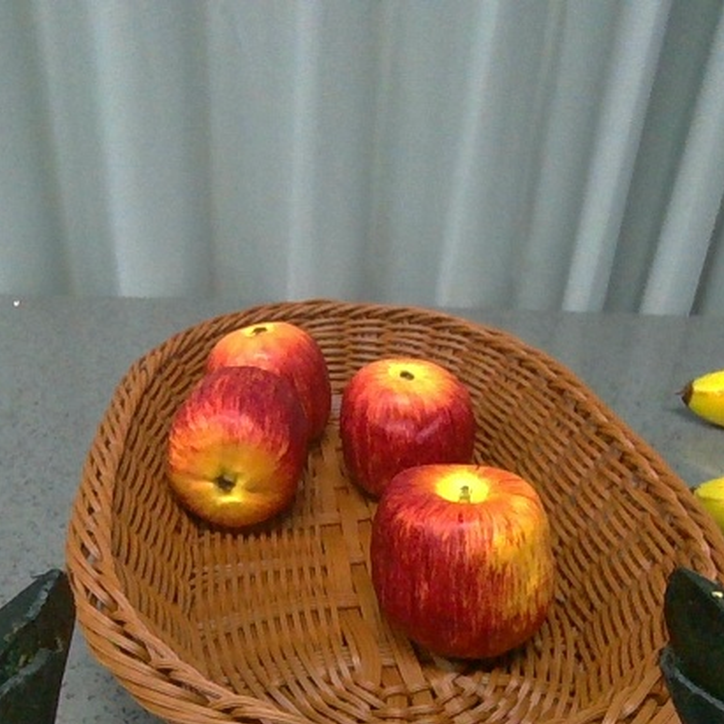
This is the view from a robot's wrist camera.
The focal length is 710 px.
How far must I push the gripper forward so the fingertips line up with the yellow-streaked apple at (x=236, y=430) in millimetres? Answer: approx. 188 mm
Give me the side offset to the yellow-streaked apple at (x=236, y=430), measured from the fingertips. [millimetres] Answer: left: 33 mm
I need to line up with the red apple at (x=460, y=554). How far sideways in millimetres? Answer: right: 47 mm
gripper has to go right for the apple basket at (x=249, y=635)? (yes/no) Answer: no
From the tips of the fingers, how far forward along the approach axis is the red apple at (x=460, y=554) in millimetres? Answer: approx. 107 mm
Tell me the up/down offset of the apple basket relative to the end effector's line of sight in the wrist image. [millimetres] Answer: down: 139 mm
